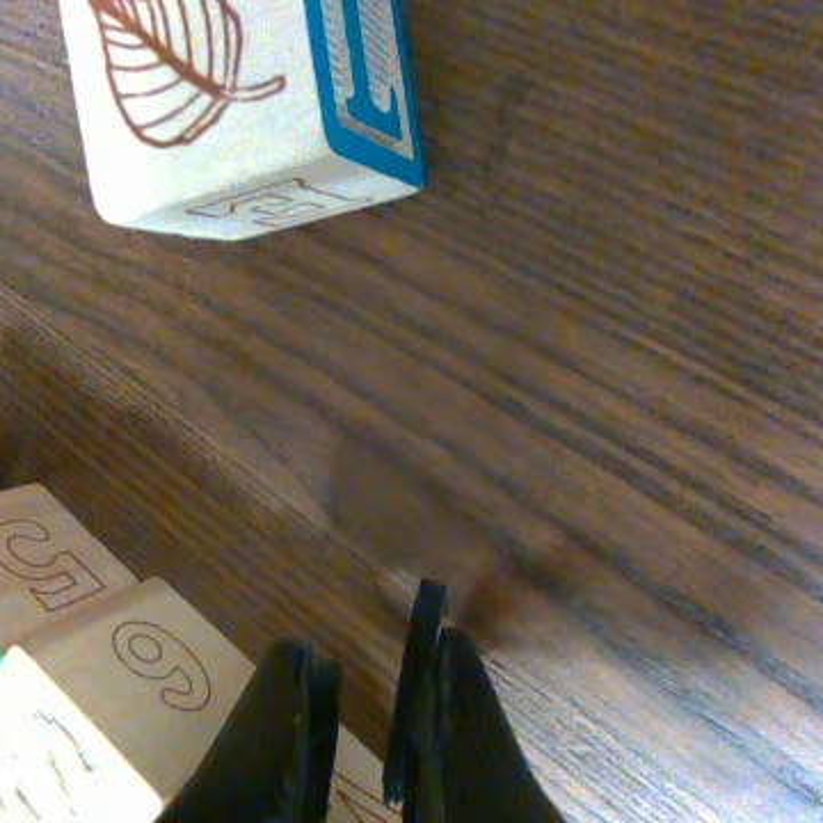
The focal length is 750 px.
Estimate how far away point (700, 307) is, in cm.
8.9
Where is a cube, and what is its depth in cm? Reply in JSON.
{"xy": [245, 99], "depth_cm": 7.8}
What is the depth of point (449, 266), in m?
0.102
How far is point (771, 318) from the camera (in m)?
0.086
